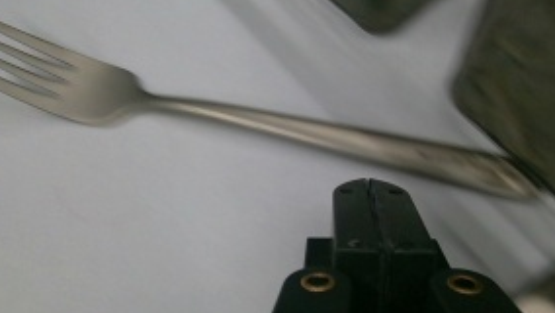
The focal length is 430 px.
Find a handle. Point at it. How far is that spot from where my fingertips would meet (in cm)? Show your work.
Where the fingertips would meet: pixel (357, 206), depth ≈ 11.2 cm
Handle: pixel (466, 167), depth ≈ 12.7 cm
Ahead = object depth - fingertip depth = 12.7 - 11.2 = 1.5 cm
Right of the fingertips ≈ 3.4 cm
Down from the fingertips ≈ -1.1 cm
Straight-line distance = √(ahead² + right² + down²) = √(1.5² + 3.4² + (-1.1)²) = 3.9 cm
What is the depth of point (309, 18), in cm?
15.2
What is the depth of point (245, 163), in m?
0.13
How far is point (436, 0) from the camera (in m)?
0.15
